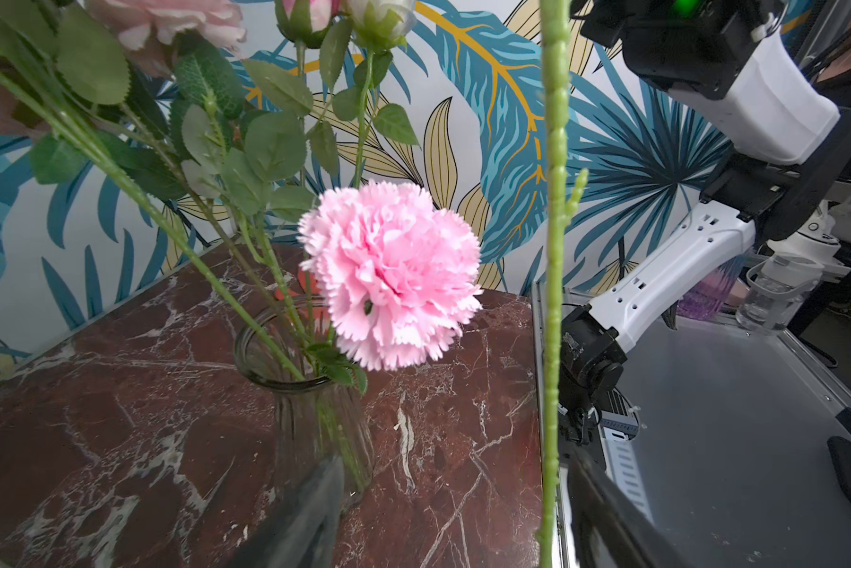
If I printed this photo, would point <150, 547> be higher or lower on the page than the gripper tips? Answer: lower
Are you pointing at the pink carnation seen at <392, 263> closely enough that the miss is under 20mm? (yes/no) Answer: no
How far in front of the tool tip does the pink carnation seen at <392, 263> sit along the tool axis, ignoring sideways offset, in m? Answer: 0.043m
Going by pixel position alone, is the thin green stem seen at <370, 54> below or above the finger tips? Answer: above
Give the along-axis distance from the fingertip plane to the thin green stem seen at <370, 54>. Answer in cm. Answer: 27.6cm
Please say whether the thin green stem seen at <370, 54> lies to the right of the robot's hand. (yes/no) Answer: no
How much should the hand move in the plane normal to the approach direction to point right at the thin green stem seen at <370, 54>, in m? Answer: left: 0.074m and up: 0.130m
